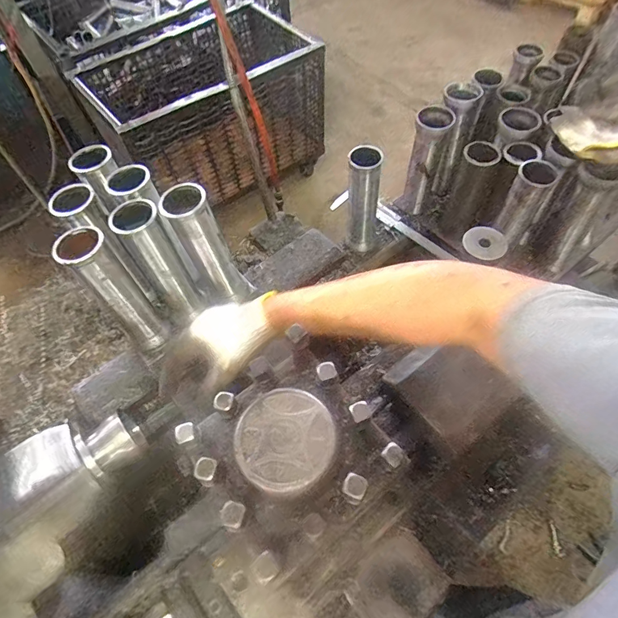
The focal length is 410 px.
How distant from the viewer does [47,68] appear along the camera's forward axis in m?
1.631

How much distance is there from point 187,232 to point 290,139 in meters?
1.442

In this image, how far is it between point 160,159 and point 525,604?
161.2 cm

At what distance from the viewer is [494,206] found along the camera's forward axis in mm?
645

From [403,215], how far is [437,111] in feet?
0.614

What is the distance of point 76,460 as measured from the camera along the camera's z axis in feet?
1.276

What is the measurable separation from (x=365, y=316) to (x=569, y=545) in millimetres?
1240

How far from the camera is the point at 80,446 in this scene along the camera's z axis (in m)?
0.401

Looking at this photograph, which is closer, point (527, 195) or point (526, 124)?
point (527, 195)

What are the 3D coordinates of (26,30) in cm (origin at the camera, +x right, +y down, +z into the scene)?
(-105.9, -104.7, 153.7)

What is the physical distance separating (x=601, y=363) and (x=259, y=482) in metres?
0.248

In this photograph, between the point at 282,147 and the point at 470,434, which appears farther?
the point at 282,147

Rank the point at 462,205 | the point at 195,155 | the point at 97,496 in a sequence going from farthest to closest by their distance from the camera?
1. the point at 195,155
2. the point at 462,205
3. the point at 97,496

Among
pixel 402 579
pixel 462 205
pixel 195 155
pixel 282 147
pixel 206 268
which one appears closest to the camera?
pixel 402 579

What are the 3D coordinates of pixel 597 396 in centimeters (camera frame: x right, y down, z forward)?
(18.0, 5.4, 25.5)

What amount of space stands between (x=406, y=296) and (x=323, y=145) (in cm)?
165.6

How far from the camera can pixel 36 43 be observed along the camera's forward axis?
1577mm

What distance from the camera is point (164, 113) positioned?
1.444m

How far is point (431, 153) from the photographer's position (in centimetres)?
64.7

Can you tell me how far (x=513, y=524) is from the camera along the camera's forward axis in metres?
1.233

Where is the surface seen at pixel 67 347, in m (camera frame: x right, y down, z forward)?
(-0.668, 0.106, 1.133)

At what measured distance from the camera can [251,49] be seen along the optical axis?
1890 millimetres

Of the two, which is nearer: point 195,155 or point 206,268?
point 206,268
